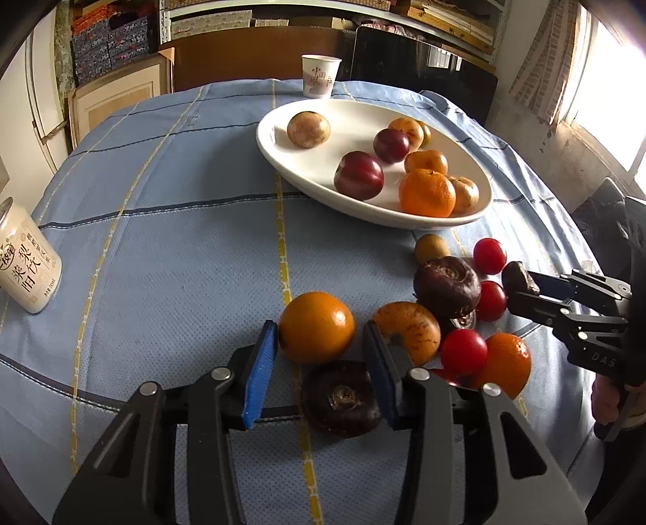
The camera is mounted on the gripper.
Q1. In the real world, how wide is the orange fruit?
A1. ~38mm

Q2. depth from camera for the orange fruit
A2. ~112mm

